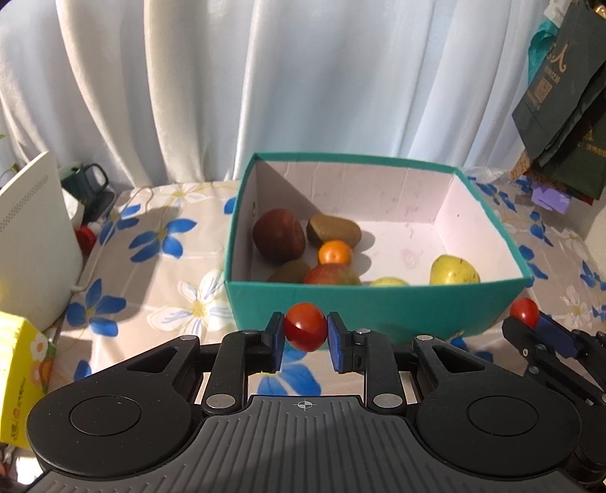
Q1. From the viewpoint of this shot, is the red cherry tomato at pixel (305, 326) under 5.5 cm away? Answer yes or no.
A1. no

Q2. From the viewpoint of this shot, is the brown kiwi at pixel (334, 230) under 70 cm away? Answer yes or no.
A2. yes

Q3. From the viewpoint of this shot, is the yellow-green pear at pixel (453, 270) under 10 cm away? Answer yes or no.
A3. no

Q4. From the viewpoint of this shot, is the flowered cloth at pixel (159, 243) under 51 cm away? Answer yes or no.
A4. yes

Q5. From the viewpoint of this shot, is the dark green mug at pixel (85, 182) under 20 cm away? Answer yes or no.
A5. no

Q6. From the viewpoint of this shot, is the dark red apple at pixel (279, 235) under 60 cm away? Answer yes or no.
A6. yes

